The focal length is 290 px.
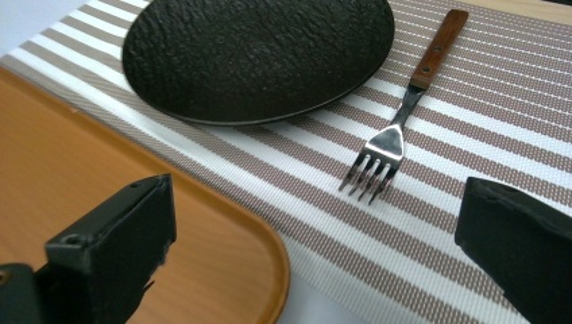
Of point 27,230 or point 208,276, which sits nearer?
point 208,276

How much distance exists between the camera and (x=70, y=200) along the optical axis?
0.179 metres

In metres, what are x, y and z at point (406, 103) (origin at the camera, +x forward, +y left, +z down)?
(0.196, -0.081, -0.039)

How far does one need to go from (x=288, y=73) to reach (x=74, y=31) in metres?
0.230

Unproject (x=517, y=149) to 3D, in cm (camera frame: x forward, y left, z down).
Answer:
(17.6, -14.0, -0.8)

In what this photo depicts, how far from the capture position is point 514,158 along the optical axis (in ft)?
0.566

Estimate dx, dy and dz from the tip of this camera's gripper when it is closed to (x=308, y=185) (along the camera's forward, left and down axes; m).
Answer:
(0.063, -0.005, 0.008)

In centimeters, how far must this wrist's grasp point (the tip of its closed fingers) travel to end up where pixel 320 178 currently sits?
6.6

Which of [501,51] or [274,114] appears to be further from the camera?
[501,51]

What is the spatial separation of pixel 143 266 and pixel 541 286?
9.3cm

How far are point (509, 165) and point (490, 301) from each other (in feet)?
0.265

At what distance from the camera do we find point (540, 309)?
0.220 feet

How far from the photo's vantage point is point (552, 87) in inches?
7.83

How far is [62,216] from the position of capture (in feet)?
0.571

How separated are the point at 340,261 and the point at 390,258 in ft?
0.083

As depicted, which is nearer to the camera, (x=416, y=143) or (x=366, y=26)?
(x=416, y=143)

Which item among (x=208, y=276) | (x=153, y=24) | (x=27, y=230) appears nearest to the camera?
(x=208, y=276)

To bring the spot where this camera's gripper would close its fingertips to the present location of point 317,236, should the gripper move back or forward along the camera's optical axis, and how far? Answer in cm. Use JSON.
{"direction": "forward", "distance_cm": 4.6}

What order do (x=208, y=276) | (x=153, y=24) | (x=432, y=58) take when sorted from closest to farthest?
(x=208, y=276) → (x=432, y=58) → (x=153, y=24)

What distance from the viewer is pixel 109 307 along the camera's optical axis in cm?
6.0

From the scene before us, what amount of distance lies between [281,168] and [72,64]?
0.727 feet

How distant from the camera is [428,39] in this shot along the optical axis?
236mm

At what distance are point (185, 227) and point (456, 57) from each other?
8.98 inches

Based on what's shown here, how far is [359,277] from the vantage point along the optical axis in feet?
0.478

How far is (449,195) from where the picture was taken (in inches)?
6.46

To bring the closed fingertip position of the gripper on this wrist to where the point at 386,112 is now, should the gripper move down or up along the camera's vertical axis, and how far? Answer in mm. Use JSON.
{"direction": "up", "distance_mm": 40}

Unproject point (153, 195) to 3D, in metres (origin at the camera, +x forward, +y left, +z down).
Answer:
(0.075, 0.034, 0.009)
